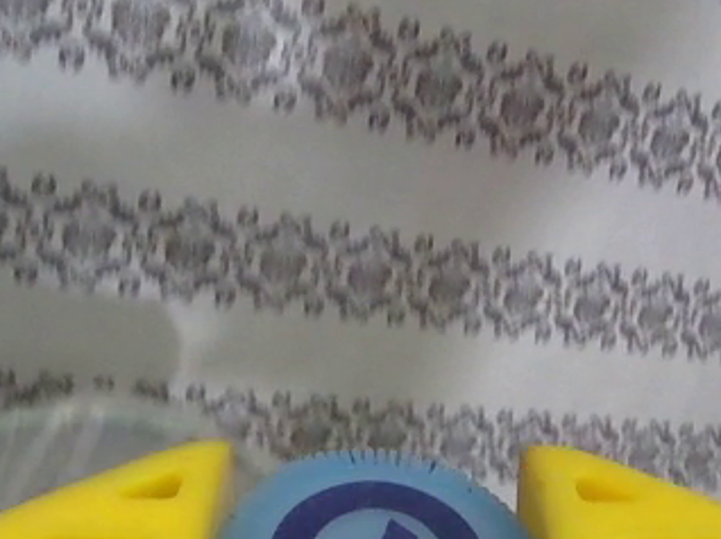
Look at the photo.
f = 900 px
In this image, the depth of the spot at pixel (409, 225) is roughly 22.8 inches.
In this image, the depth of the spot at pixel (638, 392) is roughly 28.5 inches.
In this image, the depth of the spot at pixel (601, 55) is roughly 21.6 inches.
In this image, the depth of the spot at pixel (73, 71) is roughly 18.3 inches.
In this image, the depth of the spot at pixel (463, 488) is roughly 3.5 inches.
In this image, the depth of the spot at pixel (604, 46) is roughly 21.5 inches.
